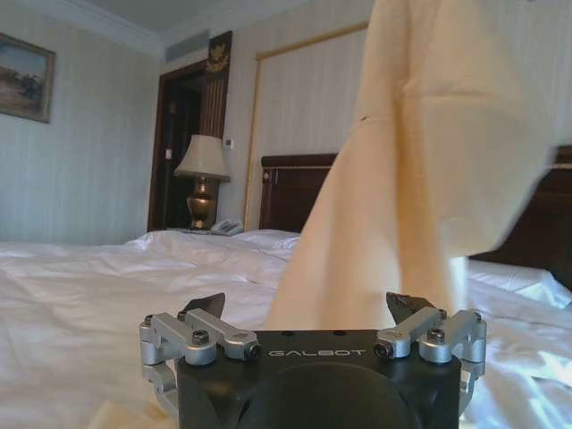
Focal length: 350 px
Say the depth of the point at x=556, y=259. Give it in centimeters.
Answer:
147.8 cm
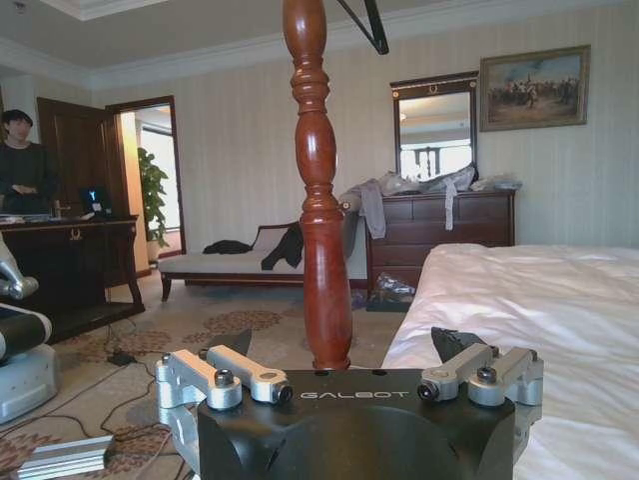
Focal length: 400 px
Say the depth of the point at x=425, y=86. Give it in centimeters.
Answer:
346.1 cm
